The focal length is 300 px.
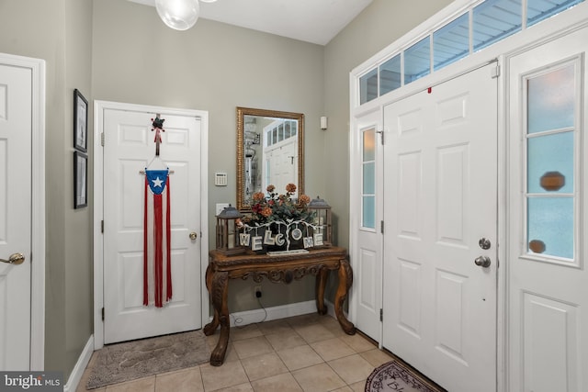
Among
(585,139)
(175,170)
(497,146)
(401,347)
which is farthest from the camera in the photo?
(175,170)

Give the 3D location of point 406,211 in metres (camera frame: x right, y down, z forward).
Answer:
(0.87, 0.12, 2.29)

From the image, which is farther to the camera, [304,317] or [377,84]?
[304,317]

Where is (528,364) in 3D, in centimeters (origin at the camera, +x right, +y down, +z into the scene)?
(120, 86, 152)

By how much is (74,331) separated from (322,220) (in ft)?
7.12

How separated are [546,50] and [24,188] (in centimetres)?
292

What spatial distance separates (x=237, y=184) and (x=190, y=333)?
1.48m

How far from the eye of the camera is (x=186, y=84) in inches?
111

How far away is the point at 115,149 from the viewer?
2594 millimetres

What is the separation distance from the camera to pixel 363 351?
8.18 feet

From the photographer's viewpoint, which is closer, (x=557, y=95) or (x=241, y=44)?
(x=557, y=95)

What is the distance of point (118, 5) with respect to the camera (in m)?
2.60

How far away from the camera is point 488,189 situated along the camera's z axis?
169cm

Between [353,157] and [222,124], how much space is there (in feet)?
4.37

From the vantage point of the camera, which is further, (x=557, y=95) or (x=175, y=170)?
(x=175, y=170)

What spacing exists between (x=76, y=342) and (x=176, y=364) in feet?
2.34

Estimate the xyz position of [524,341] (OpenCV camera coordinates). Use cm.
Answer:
(119, 76, 154)

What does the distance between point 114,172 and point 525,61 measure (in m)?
3.00

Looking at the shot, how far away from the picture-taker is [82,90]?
7.40ft

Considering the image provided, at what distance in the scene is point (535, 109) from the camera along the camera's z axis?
1506 millimetres

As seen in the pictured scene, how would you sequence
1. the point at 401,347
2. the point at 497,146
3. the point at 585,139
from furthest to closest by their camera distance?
the point at 401,347 → the point at 497,146 → the point at 585,139

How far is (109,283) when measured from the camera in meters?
2.60

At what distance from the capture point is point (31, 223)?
177 centimetres
